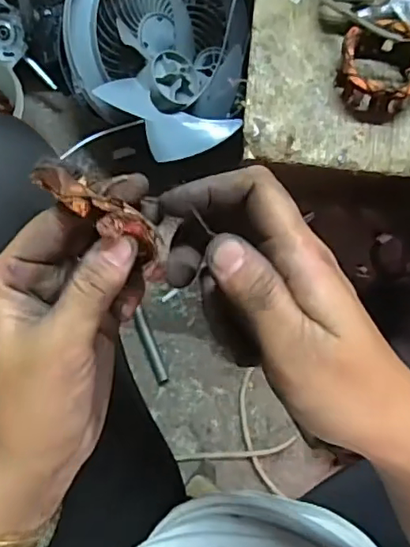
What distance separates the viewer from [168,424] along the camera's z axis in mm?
744

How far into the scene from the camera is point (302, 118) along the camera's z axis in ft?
1.494

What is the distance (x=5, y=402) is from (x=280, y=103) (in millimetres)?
326

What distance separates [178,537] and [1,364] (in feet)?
0.670

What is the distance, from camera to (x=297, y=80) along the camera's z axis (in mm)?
459

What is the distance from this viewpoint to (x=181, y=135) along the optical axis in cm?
66.8

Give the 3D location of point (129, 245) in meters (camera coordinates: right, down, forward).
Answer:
(-0.031, -0.013, 0.236)

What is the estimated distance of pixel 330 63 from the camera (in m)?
0.461

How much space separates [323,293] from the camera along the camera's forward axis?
0.220 m

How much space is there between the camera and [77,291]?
0.752 ft

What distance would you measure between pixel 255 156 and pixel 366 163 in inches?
3.49

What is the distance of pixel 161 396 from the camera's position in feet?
2.441

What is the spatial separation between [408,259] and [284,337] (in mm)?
611

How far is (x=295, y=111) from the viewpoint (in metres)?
0.456

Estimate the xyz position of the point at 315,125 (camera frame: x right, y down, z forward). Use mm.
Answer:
(89, -122, 455)

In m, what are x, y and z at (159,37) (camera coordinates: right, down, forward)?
(-0.059, -0.304, 0.701)
